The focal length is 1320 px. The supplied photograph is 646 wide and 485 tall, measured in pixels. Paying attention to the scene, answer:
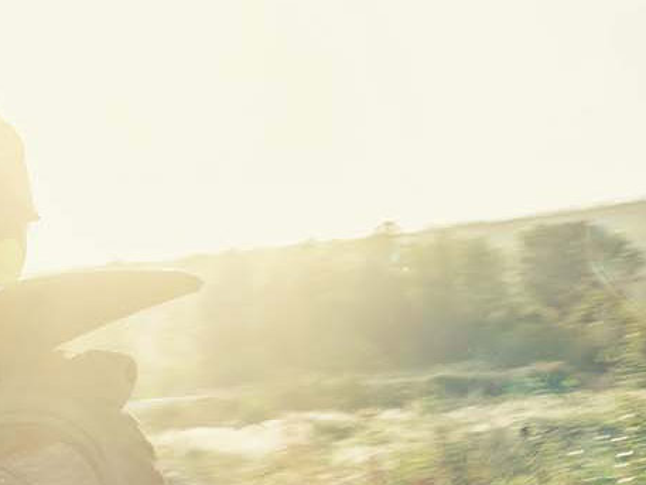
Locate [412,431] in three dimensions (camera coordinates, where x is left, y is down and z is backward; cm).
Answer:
(-104, 220, -1520)

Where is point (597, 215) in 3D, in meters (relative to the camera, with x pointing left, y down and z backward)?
(-9.96, -0.97, -47.26)

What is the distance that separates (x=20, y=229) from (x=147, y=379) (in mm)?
26625

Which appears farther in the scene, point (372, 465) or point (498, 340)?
point (498, 340)

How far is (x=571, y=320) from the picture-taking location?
1831cm

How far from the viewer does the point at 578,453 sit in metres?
8.98

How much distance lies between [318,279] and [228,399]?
40.7ft

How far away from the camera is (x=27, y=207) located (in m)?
4.20

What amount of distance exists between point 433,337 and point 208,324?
5.83m

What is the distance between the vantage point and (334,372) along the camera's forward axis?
28700 mm

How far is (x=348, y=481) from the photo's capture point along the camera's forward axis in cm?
1188

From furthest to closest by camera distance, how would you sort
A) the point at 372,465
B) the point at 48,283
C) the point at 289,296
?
the point at 289,296 > the point at 372,465 > the point at 48,283

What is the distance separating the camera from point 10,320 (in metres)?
3.67

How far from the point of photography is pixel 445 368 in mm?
27332

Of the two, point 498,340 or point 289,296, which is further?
point 289,296

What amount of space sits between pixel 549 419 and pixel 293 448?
3.30 meters

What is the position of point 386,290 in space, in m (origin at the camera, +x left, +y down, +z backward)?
(-1.59, 1.20, -32.50)

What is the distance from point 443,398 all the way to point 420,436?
25.8 ft

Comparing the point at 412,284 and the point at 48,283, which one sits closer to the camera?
the point at 48,283

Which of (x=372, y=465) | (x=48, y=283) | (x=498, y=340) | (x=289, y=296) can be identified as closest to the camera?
(x=48, y=283)

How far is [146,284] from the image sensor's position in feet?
12.2

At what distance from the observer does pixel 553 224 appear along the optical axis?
32.7 metres

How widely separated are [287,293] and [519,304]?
7083 mm
